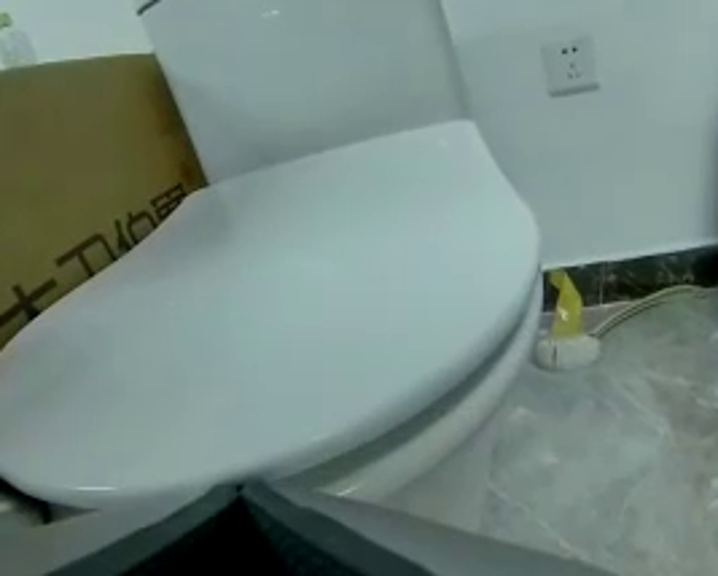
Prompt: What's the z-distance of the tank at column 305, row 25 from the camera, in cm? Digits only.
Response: 40

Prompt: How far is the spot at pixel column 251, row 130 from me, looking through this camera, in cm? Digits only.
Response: 47

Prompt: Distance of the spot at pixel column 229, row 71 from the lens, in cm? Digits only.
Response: 44

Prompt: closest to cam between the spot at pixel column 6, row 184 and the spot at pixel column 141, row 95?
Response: spot at pixel column 6, row 184

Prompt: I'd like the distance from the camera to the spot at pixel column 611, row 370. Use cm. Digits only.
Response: 66

